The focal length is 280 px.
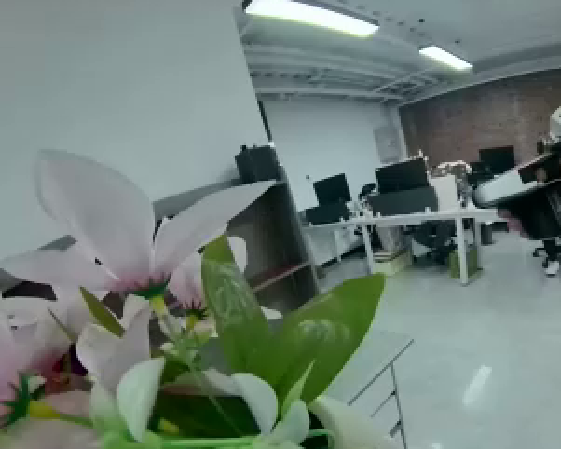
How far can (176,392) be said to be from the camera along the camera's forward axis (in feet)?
0.301

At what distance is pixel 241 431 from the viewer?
0.082 metres

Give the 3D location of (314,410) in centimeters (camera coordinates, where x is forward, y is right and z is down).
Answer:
(8.7, 1.0, 6.8)

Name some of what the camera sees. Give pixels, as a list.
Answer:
- flowers (101, 375)

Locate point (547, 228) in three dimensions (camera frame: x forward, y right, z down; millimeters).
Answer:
(274, 341, -19)

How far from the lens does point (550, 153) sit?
25.9 cm

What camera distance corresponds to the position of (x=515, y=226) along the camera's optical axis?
30.5cm

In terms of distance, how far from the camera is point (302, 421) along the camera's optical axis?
0.080m

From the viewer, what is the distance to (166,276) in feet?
0.385

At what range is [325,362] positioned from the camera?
0.311 ft

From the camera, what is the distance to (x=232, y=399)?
3.42 inches
